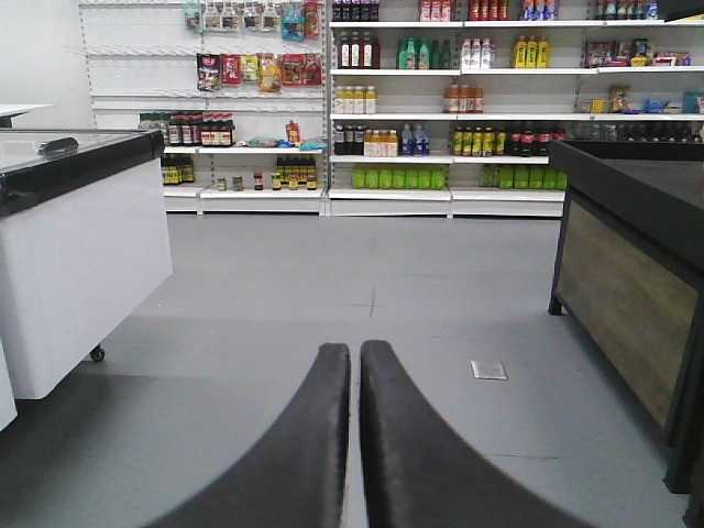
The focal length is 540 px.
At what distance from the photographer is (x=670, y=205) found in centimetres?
123.8

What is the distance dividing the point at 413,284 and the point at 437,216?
130.9 centimetres

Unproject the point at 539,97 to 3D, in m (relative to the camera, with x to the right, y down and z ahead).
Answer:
(1.387, -1.083, 3.978)

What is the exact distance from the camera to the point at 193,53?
4026mm

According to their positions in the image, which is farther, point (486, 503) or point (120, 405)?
point (120, 405)

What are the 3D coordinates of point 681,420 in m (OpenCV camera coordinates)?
(0.814, 0.429, 1.338)

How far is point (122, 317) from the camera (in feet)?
5.272

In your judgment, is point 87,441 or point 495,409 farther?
point 495,409

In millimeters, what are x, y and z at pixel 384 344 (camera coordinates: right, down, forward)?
(7, 21, 114)

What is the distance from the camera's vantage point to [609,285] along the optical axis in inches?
70.47

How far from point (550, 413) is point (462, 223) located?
216.2 cm

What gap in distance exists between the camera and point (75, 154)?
1335mm

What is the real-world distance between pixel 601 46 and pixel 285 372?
3240 millimetres

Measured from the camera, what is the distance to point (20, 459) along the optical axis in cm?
151.2

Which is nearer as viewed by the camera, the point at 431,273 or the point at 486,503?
the point at 486,503

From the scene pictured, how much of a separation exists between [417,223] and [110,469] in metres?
2.655

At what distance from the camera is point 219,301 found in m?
2.528

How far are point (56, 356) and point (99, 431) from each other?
44.9 cm

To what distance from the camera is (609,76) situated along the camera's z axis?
387.6cm

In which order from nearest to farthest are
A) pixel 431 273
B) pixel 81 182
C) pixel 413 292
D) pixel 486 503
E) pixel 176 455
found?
1. pixel 486 503
2. pixel 81 182
3. pixel 176 455
4. pixel 413 292
5. pixel 431 273

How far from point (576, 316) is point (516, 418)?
59.4 cm

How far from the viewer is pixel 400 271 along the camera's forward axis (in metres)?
2.907

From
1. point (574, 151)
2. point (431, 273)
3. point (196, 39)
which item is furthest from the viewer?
point (196, 39)
